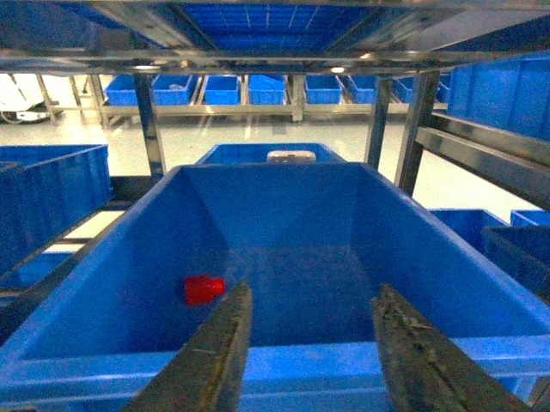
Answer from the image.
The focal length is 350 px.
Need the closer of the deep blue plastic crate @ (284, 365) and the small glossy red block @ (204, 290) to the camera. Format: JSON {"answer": "deep blue plastic crate"}
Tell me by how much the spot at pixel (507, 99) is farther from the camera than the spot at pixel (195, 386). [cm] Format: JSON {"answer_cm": 70.6}
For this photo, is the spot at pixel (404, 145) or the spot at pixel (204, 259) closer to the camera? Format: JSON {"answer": "spot at pixel (204, 259)"}
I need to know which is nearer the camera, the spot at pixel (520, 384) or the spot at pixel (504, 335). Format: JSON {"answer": "spot at pixel (520, 384)"}
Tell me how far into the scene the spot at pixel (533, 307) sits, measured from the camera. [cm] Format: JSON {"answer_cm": 23.3}
